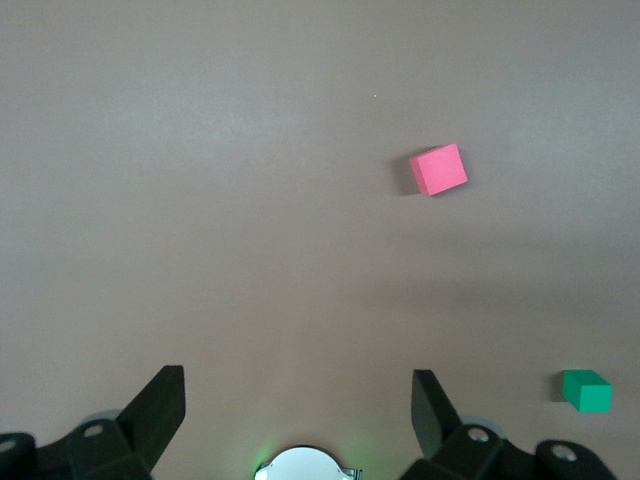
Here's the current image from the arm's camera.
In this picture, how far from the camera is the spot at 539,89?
Estimated at 0.590 metres.
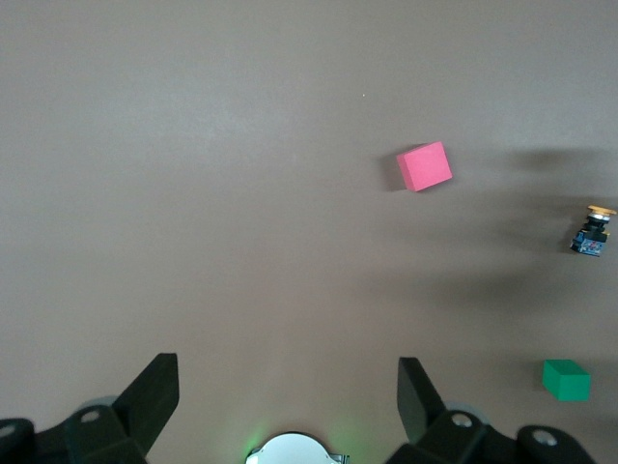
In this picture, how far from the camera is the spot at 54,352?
Estimated at 0.717 metres.
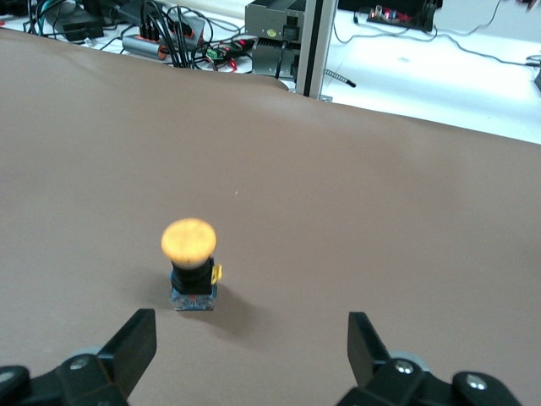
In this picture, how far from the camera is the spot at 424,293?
Estimated at 0.294 metres.
